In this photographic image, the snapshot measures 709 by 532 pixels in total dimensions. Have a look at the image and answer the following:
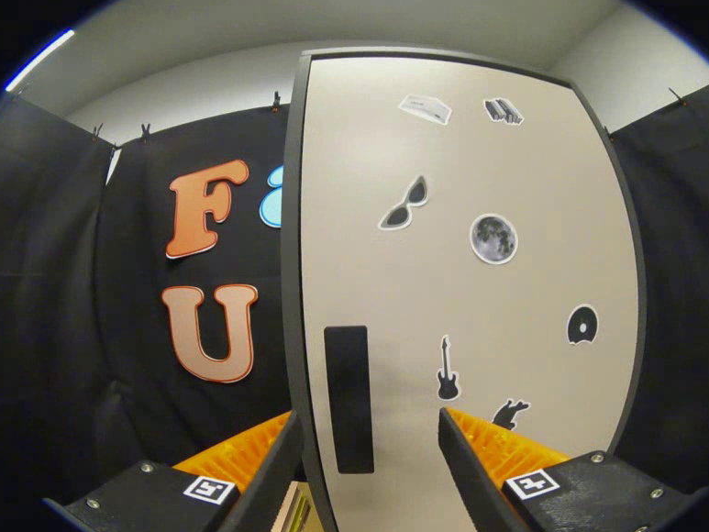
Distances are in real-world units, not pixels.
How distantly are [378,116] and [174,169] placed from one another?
0.883 meters

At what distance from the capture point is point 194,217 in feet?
2.526

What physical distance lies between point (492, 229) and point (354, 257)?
0.375 ft

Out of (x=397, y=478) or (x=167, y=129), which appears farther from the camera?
(x=167, y=129)

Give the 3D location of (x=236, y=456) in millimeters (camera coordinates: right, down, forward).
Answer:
(-48, 84, 88)

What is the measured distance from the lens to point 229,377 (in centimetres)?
66.3

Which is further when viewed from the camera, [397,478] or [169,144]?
[169,144]

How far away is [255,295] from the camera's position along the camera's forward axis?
2.272ft

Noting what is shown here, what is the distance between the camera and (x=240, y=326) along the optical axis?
0.681m

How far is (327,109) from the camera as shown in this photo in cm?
24.3

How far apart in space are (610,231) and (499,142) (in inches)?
5.99

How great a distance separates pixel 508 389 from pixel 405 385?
0.089m

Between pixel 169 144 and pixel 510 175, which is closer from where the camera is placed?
pixel 510 175

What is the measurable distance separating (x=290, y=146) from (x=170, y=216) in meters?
0.744

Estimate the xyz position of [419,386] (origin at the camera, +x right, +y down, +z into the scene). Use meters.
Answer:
(0.049, 0.104, 0.207)

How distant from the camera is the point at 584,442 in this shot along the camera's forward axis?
188mm

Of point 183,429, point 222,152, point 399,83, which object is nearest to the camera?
point 399,83

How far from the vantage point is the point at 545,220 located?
0.223 metres

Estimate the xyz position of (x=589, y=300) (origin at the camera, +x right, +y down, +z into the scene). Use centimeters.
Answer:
(21.4, 3.1, 21.1)

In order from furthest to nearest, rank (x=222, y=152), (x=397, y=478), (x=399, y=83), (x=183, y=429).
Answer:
(x=222, y=152) → (x=183, y=429) → (x=399, y=83) → (x=397, y=478)

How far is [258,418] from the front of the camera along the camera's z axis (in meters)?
0.643

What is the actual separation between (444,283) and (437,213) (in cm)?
6.3

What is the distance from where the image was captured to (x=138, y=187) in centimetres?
81.8
